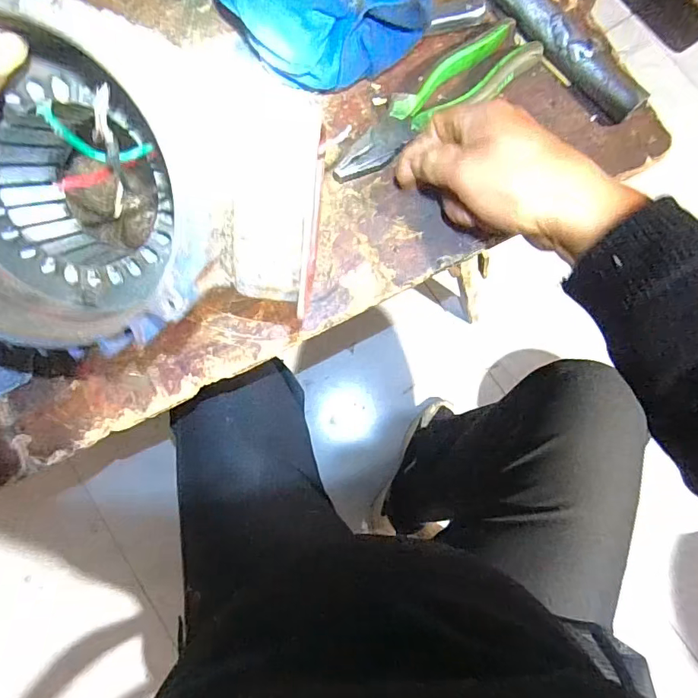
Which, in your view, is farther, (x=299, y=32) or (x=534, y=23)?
(x=534, y=23)

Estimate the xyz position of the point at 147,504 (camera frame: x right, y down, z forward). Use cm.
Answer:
(-40.2, 31.1, 94.0)

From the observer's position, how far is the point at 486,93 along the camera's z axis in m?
0.379

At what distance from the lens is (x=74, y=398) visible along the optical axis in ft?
1.186

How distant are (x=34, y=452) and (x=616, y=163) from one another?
518 millimetres

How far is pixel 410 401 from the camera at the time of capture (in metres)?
0.963

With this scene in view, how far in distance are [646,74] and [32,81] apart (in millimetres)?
1346

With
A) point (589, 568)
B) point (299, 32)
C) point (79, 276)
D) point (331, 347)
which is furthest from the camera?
point (331, 347)

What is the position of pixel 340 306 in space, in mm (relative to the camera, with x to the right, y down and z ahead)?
(-7, -34, 374)

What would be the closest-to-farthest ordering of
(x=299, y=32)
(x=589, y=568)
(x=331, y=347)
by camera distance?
(x=299, y=32) → (x=589, y=568) → (x=331, y=347)

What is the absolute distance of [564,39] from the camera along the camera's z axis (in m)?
0.379

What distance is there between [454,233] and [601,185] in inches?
5.16

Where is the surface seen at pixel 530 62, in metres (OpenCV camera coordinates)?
(0.150, -0.237, 0.390)

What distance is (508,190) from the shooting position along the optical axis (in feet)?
0.901

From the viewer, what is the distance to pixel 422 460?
0.772 meters

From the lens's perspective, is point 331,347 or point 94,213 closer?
point 94,213

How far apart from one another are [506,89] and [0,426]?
1.576ft

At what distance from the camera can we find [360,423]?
3.160ft

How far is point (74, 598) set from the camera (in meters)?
0.905

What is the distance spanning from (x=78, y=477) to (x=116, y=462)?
0.237 feet

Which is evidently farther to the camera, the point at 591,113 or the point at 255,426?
the point at 255,426

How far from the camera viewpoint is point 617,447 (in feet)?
1.590

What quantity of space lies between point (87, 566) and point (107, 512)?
10.7 cm
